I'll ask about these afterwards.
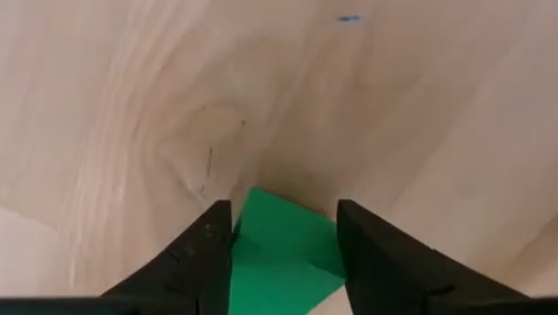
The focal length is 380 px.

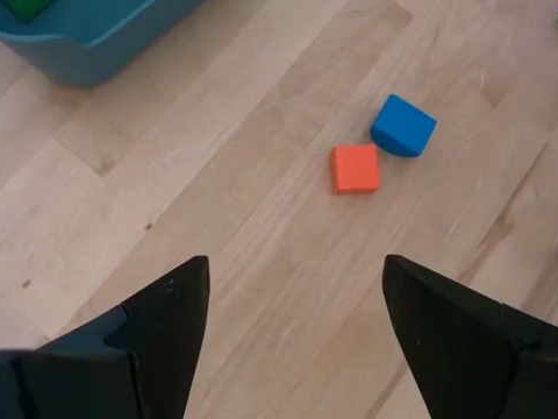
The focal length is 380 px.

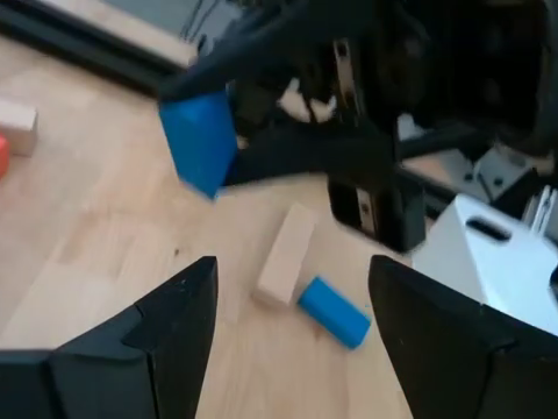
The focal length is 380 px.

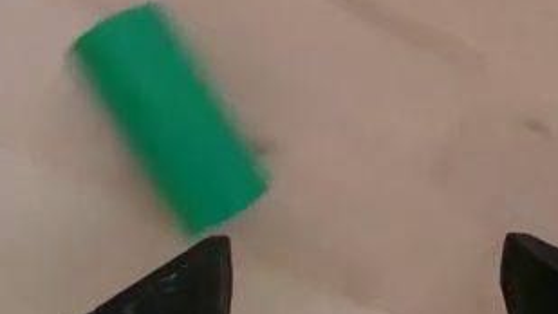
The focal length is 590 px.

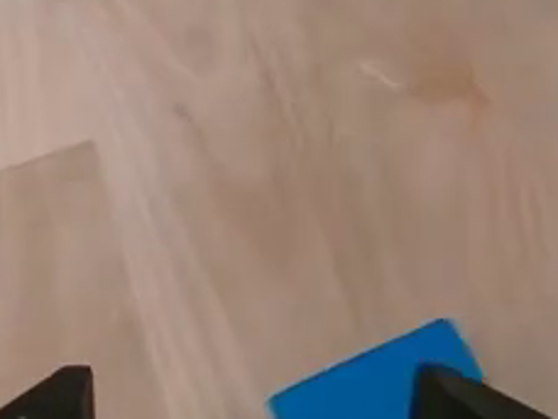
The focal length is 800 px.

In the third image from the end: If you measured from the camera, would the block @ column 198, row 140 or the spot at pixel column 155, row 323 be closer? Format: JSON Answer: {"value": "spot at pixel column 155, row 323"}
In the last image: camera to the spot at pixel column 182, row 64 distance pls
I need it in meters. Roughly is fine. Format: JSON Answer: {"value_m": 0.20}
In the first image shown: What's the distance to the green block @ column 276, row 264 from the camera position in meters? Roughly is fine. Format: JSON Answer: {"value_m": 0.09}
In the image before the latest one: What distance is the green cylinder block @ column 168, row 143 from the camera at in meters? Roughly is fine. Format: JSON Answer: {"value_m": 0.15}
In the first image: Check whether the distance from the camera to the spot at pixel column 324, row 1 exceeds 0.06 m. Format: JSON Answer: {"value": true}
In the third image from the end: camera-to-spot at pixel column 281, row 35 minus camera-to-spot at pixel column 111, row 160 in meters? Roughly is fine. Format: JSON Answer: {"value_m": -0.20}
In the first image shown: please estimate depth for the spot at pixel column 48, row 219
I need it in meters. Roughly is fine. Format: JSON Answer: {"value_m": 0.11}
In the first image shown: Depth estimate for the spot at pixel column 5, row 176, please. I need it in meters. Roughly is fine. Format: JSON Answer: {"value_m": 0.10}
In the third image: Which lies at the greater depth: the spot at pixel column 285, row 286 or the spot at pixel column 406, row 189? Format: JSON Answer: {"value": "spot at pixel column 285, row 286"}
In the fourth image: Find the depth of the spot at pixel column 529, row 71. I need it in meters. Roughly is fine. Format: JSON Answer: {"value_m": 0.20}
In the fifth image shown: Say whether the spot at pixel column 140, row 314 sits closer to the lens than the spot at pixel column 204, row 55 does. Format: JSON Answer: {"value": true}
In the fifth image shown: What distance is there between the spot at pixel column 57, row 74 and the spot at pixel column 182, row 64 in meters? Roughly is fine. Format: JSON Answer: {"value_m": 0.03}
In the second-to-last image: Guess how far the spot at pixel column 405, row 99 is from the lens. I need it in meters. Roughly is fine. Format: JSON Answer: {"value_m": 0.19}
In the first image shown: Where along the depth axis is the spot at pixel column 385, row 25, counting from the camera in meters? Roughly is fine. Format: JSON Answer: {"value_m": 0.09}
